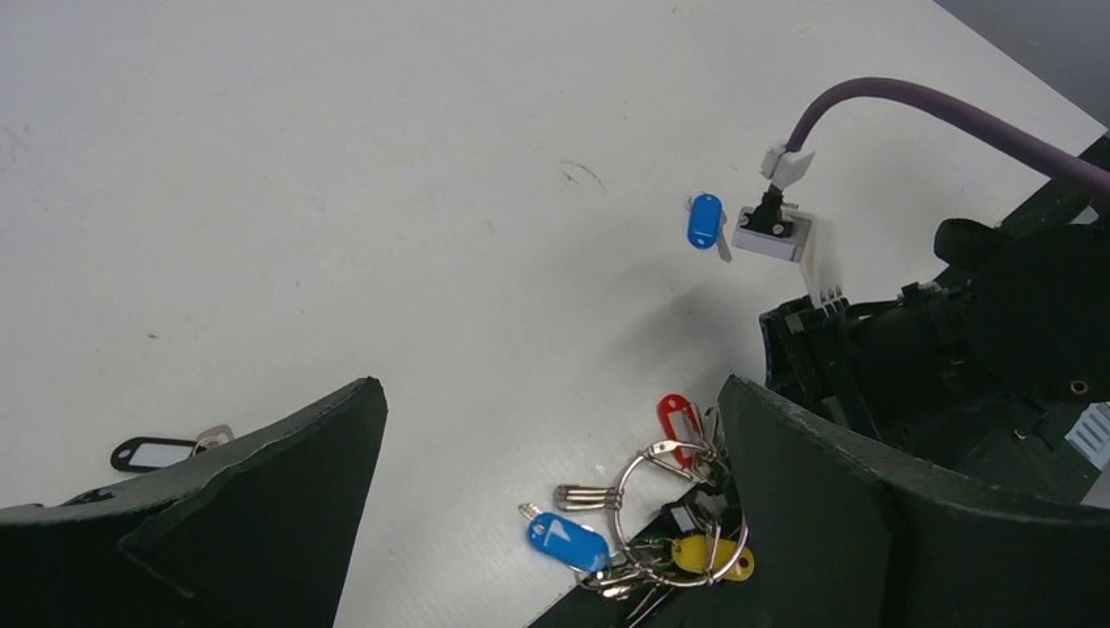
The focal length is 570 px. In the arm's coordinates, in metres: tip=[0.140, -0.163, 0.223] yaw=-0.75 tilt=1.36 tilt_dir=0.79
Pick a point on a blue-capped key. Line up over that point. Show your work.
Blue-capped key: at (572, 543)
Spot straight below the gripper: (516, 513)
Gap right in the picture ≈ 0.032 m
Gap up in the picture ≈ -0.017 m
Picture right, in the arm's axes = (cos(yaw), sin(yaw)) = (cos(-0.75), sin(-0.75)) = (0.732, -0.682)
Picture up, in the arm's axes = (-sin(yaw), cos(yaw)) = (0.682, 0.732)
Move = gap right · picture right + gap up · picture up = 0.032 · (0.732, -0.682) + (-0.017) · (0.682, 0.732) = (0.012, -0.034) m
New position = tip + move = (0.140, -0.163) + (0.012, -0.034) = (0.152, -0.197) m
Length of the move = √(0.012² + (-0.034)²) = 0.036 m
Lined up before moving (within 0.02 m)? 0.036 ≥ 0.02, so no
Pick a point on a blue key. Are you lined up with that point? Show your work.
Blue key: at (707, 209)
Spot straight below the gripper: (516, 513)
Gap right in the picture ≈ 0.138 m
Gap up in the picture ≈ 0.226 m
Picture right, in the arm's axes = (cos(yaw), sin(yaw)) = (cos(-0.75), sin(-0.75)) = (0.732, -0.682)
Picture up, in the arm's axes = (-sin(yaw), cos(yaw)) = (0.682, 0.732)
Move = gap right · picture right + gap up · picture up = 0.138 · (0.732, -0.682) + 0.226 · (0.682, 0.732) = (0.255, 0.071) m
New position = tip + move = (0.140, -0.163) + (0.255, 0.071) = (0.395, -0.092) m
Length of the move = √(0.255² + 0.071²) = 0.265 m
Lined up (within 0.02 m)? 0.265 ≥ 0.02, so no
